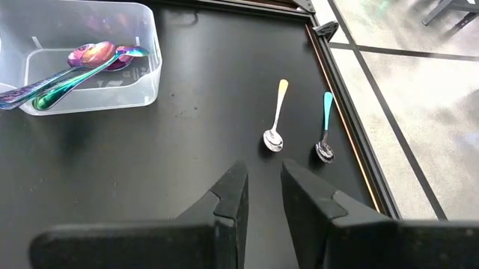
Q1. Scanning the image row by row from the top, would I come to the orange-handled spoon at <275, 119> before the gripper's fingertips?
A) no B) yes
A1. B) yes

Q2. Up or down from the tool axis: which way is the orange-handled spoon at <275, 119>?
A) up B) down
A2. B) down

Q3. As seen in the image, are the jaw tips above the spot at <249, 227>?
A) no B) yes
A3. B) yes

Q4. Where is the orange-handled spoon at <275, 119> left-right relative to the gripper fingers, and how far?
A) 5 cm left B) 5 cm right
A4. B) 5 cm right

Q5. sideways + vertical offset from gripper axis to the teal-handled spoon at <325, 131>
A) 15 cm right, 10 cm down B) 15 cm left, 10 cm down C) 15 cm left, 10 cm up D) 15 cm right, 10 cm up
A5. A) 15 cm right, 10 cm down

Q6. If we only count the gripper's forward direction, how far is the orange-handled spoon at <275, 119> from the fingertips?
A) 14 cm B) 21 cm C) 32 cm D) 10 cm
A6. C) 32 cm

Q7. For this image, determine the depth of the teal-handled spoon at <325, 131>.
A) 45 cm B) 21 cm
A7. A) 45 cm

